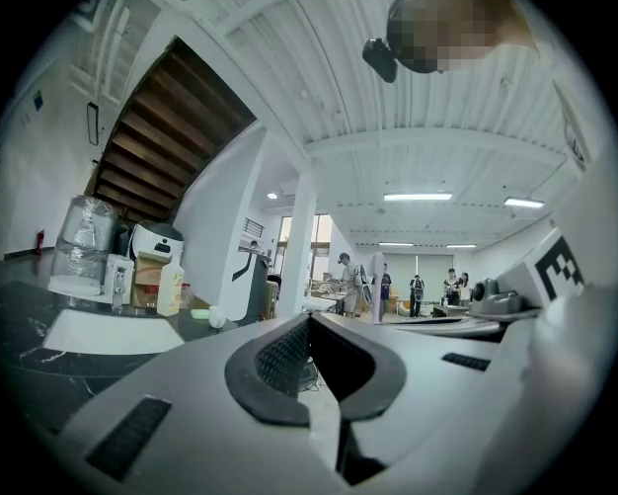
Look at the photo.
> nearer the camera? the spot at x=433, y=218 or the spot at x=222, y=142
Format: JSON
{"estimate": "spot at x=222, y=142"}
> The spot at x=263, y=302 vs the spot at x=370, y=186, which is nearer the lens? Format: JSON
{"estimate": "spot at x=263, y=302"}
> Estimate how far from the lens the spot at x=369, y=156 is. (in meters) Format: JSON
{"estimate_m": 1.88}
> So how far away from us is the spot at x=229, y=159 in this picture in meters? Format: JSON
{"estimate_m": 1.55}
